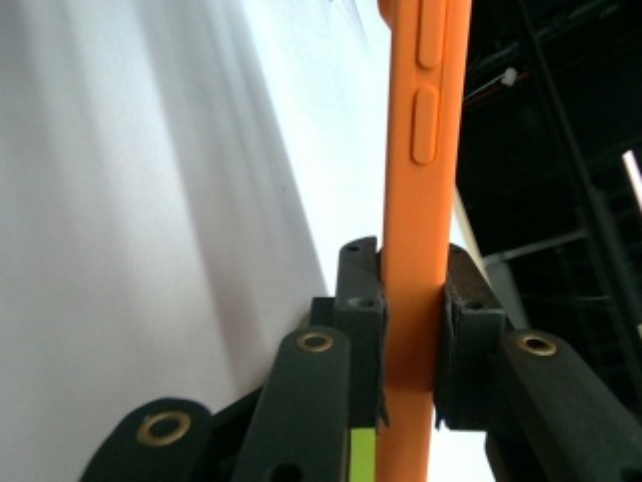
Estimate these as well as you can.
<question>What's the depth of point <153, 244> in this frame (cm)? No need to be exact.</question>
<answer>Looks like 16 centimetres.</answer>
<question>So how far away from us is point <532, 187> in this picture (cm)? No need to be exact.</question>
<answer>Point <532, 187> sits about 139 centimetres away.</answer>
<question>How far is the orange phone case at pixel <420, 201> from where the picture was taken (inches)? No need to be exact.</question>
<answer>Maybe 3 inches.</answer>
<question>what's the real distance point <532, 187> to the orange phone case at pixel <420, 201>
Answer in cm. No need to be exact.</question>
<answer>Close to 150 centimetres.</answer>
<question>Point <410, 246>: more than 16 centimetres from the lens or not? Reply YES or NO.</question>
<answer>NO</answer>
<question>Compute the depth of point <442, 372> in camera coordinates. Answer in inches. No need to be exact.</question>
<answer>Around 3 inches.</answer>
